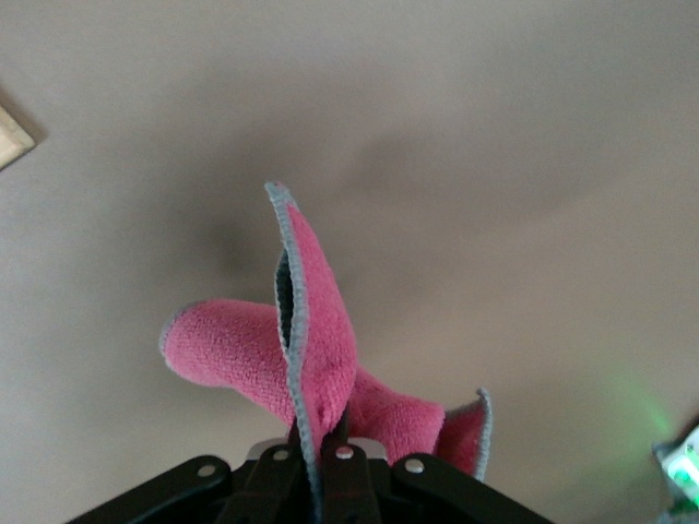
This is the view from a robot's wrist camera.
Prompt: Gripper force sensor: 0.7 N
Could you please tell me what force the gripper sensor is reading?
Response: 0.7 N

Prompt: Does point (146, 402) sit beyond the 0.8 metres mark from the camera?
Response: No.

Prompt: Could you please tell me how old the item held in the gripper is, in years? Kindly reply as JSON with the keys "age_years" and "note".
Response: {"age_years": null, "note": "The age can't be told from the photo."}

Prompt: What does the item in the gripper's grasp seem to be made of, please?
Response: Soft, fuzzy fabric, possibly microfibre or terry

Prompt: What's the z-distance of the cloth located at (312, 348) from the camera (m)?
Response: Its depth is about 0.132 metres.

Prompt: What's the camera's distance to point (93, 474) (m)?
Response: 0.482 metres from the camera.

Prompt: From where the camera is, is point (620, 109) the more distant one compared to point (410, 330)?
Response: No.

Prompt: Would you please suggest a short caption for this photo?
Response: Pink cloth held in a black gripper

